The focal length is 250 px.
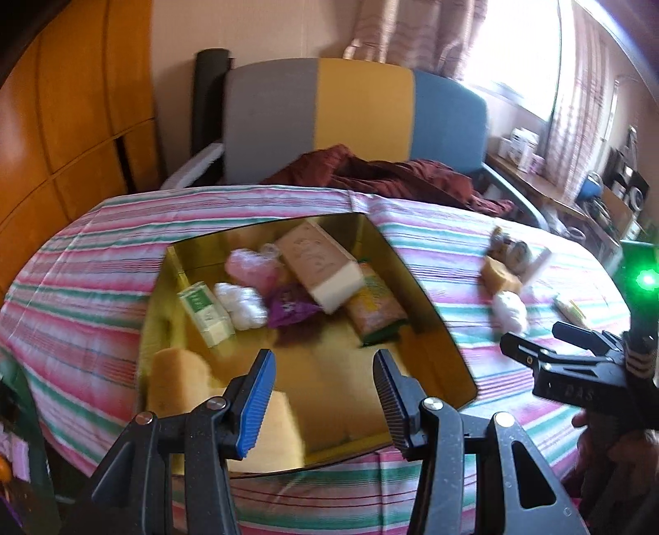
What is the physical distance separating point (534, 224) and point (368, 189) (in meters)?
0.62

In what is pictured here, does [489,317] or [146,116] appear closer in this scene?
[489,317]

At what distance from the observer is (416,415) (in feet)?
0.24

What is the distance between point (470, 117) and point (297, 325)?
113.1cm

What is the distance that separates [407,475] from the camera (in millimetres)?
164

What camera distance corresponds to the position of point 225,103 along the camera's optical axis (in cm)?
76.9

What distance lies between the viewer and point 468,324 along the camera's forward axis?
0.920 ft

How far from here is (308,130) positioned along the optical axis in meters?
0.84

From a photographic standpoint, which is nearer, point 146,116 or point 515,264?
point 515,264

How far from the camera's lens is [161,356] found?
17.4 cm

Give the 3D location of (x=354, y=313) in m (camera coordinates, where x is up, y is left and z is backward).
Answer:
(-0.027, -0.032, -0.269)

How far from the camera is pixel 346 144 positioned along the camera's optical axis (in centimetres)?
86.9

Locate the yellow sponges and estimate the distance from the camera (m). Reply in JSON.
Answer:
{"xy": [271, 428], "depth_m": 0.155}

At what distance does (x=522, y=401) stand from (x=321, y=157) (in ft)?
2.12

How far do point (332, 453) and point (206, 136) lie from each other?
3.898 feet

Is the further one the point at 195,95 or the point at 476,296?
the point at 195,95

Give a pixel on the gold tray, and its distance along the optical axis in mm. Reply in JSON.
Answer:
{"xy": [428, 304], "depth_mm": 233}

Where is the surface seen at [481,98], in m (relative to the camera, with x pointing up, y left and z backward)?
(0.841, -0.699, -0.719)

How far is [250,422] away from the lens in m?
0.08
